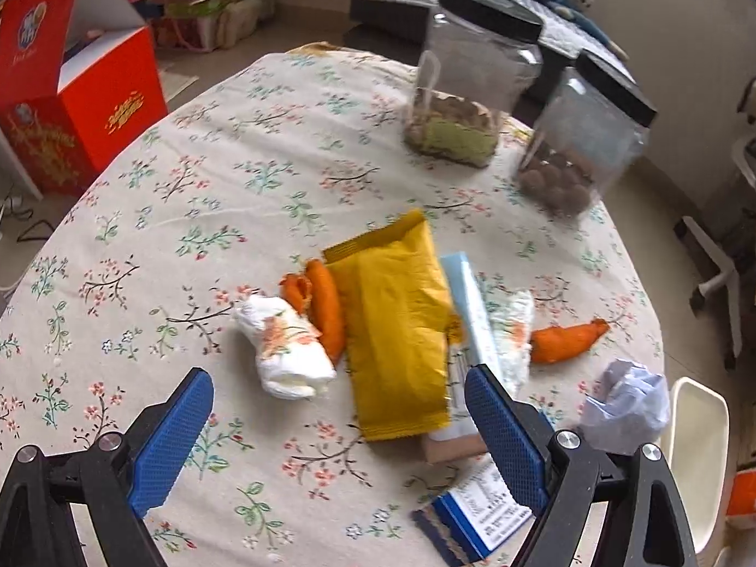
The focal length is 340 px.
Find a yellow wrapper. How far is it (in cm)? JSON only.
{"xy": [390, 323], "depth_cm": 18.4}
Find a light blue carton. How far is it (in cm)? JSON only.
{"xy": [471, 312], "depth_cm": 17.6}
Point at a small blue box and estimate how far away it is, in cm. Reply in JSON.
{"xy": [476, 515], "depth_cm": 14.8}
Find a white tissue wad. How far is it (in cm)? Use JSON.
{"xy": [285, 350], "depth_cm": 16.8}
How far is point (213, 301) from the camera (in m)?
0.215
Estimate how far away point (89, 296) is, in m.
0.205
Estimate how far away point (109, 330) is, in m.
0.197
